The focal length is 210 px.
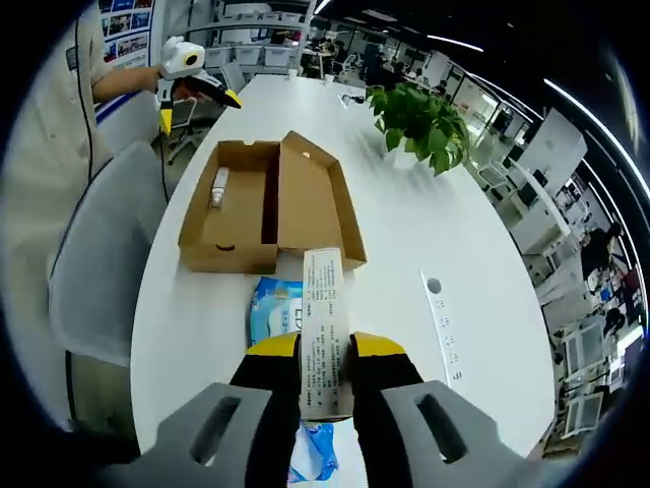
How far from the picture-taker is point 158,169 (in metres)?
0.369

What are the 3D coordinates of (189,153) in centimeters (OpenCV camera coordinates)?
(-129.3, -82.4, 160.6)

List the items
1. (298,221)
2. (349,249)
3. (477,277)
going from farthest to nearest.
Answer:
(477,277)
(349,249)
(298,221)

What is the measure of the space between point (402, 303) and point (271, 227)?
0.973ft

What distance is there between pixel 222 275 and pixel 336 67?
5577 mm

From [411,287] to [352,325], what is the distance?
0.157 m

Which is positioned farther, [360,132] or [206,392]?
[360,132]

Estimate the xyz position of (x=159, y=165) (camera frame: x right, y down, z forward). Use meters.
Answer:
(-0.393, -0.177, 0.371)

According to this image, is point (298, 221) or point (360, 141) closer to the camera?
point (298, 221)

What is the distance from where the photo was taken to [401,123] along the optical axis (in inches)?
20.59

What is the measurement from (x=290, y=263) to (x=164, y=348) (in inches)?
10.84

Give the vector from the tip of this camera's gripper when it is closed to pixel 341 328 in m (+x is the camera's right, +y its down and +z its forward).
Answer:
(-0.002, -0.005, -0.014)

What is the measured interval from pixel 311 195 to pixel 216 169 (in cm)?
23.9

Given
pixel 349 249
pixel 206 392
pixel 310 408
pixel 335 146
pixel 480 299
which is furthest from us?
pixel 335 146

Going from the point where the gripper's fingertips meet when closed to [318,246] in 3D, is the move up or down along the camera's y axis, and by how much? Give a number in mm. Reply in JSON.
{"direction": "up", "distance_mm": 45}

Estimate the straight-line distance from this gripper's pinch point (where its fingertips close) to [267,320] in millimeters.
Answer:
180

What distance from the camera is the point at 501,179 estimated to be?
189.1 cm

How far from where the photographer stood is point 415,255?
0.463 metres

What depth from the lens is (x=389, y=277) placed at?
413 mm

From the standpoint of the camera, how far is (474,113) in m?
4.153

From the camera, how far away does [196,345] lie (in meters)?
0.257

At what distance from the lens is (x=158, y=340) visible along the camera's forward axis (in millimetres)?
238

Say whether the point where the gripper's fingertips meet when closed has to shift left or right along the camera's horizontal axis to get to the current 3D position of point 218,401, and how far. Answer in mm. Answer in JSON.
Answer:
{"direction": "left", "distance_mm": 45}

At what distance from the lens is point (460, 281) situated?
1.477 ft

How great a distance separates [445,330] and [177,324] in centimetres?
49.8

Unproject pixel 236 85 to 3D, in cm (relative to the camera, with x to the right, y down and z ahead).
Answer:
(-50.7, -86.9, 89.8)

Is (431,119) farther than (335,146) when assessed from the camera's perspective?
No
